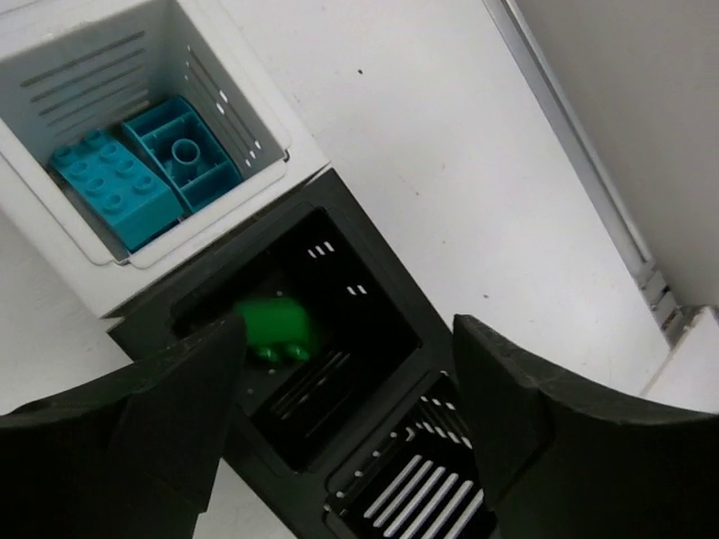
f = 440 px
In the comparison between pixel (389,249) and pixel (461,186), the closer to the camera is pixel (389,249).
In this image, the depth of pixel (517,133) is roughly 40.9 cm.
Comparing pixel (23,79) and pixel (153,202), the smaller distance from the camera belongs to pixel (23,79).
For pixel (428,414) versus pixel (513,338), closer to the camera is pixel (428,414).
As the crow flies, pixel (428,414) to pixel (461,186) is 20.1 cm.
